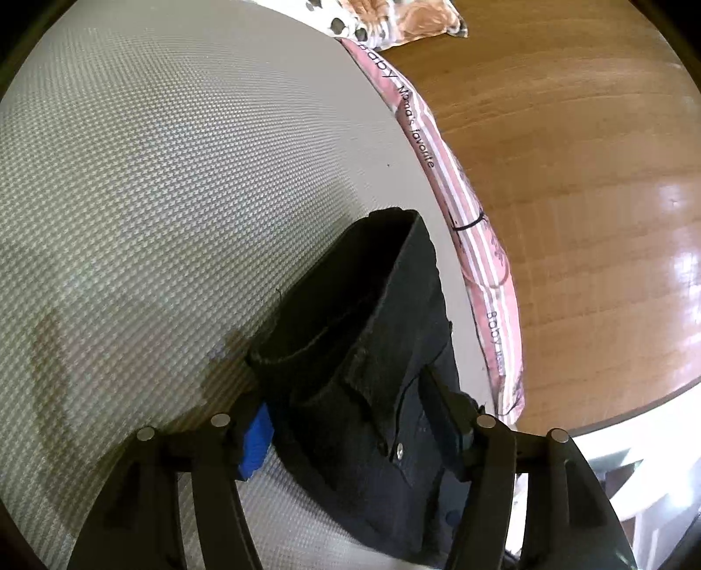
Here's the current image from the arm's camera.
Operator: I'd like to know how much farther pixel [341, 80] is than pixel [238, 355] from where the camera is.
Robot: Around 15.3 cm
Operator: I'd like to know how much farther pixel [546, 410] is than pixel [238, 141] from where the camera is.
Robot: Around 68.8 cm
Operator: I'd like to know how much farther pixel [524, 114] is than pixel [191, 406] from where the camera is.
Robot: Around 34.1 cm
